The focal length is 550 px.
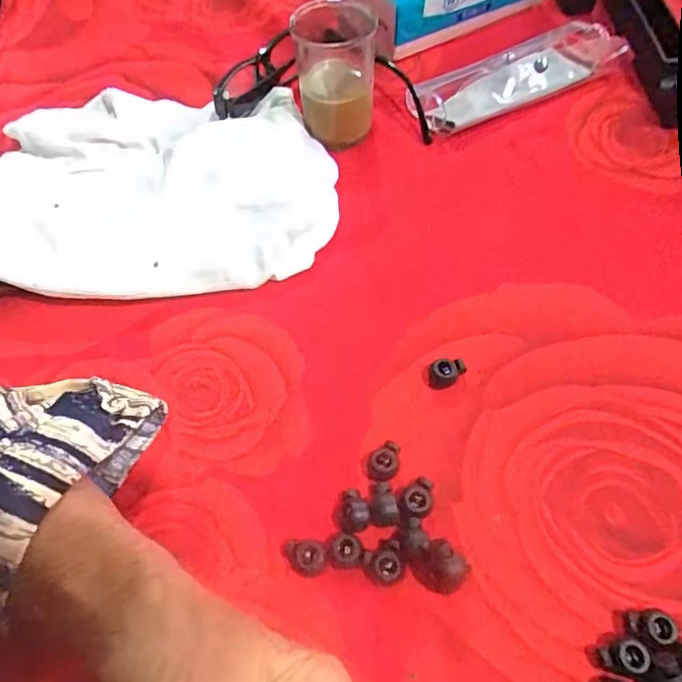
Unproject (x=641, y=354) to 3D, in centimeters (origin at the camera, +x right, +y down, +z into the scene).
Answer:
(16.0, 0.7, 29.4)

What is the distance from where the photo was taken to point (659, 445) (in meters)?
0.269

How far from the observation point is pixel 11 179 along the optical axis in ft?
1.155

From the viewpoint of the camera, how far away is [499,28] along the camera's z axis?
452 mm

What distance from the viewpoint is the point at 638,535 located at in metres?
0.251

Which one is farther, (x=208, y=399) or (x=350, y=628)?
(x=208, y=399)

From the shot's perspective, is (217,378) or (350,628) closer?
(350,628)

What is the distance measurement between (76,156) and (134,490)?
22.7cm

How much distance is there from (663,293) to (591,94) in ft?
0.557

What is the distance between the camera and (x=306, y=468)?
278 millimetres

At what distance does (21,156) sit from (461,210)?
289 millimetres

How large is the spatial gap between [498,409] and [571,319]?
0.070m

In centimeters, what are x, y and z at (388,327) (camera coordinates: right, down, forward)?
(2.7, -0.8, 31.6)

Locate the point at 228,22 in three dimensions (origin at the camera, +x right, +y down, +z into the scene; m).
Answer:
(-0.096, -0.273, 0.472)

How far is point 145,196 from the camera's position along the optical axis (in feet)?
1.108

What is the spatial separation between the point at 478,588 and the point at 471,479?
49 mm

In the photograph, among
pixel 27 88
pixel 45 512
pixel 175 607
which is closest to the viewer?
pixel 175 607

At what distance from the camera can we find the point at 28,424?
0.813 ft

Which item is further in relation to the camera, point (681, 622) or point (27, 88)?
point (27, 88)

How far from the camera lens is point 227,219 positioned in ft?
1.074

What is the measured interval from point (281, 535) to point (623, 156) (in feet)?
1.059

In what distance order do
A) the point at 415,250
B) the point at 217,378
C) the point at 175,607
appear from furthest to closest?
the point at 415,250 > the point at 217,378 > the point at 175,607

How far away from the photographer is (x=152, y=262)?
1.054 ft
